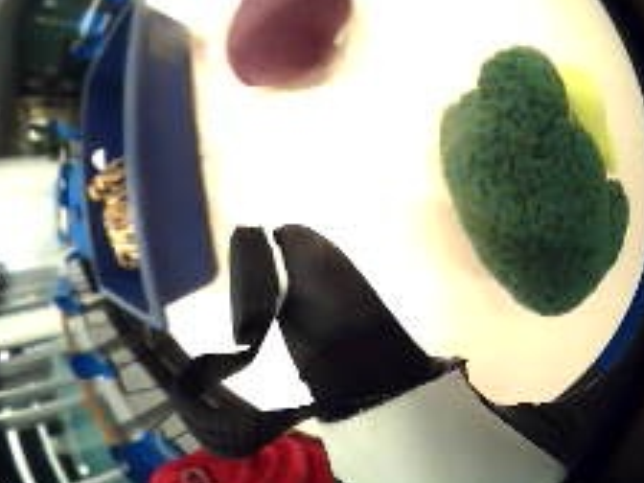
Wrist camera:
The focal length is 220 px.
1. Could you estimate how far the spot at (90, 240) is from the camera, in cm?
The depth is 22.4 centimeters.
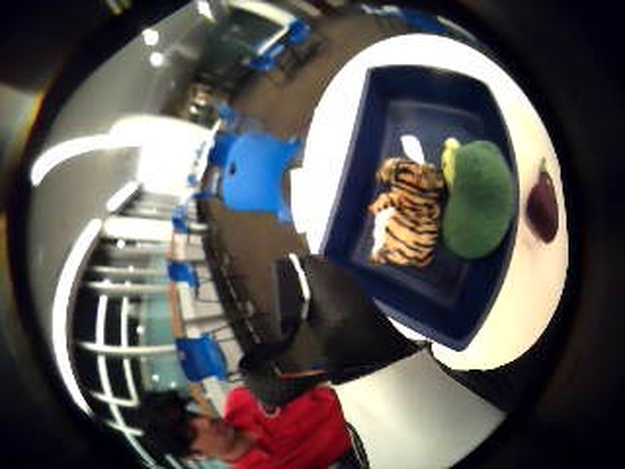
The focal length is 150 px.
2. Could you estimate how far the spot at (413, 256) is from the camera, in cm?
The depth is 16.4 centimeters.
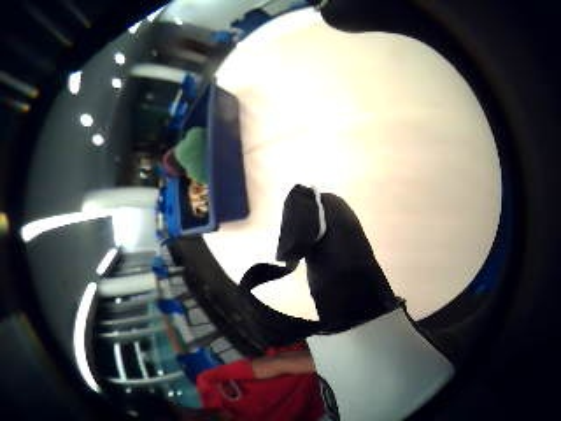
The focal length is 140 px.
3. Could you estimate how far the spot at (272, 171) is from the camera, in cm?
The depth is 24.8 centimeters.
